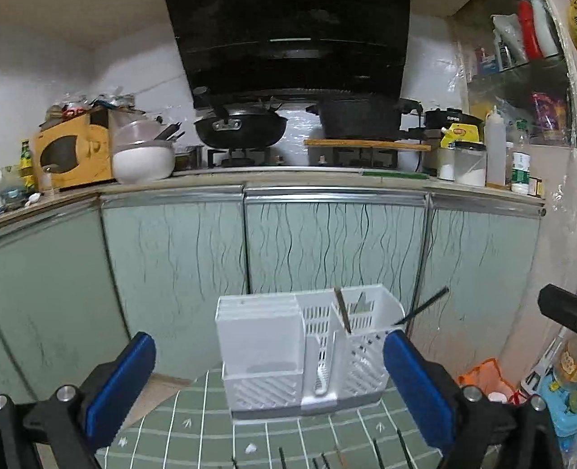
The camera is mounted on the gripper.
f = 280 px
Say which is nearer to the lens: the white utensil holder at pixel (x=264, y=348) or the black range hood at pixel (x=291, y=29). the white utensil holder
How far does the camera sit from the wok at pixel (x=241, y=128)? around 793 millimetres
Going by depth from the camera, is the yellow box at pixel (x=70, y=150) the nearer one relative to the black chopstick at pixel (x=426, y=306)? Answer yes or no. no
